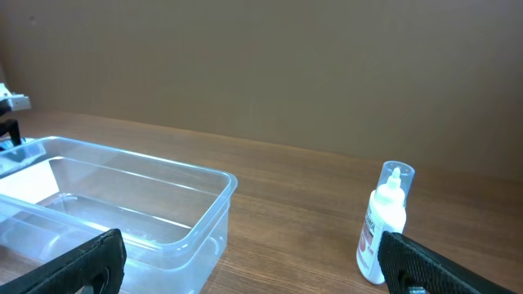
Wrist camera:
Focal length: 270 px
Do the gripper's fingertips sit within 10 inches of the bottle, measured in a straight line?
yes
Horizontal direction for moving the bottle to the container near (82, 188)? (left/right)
left
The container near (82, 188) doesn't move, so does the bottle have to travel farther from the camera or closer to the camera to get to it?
farther
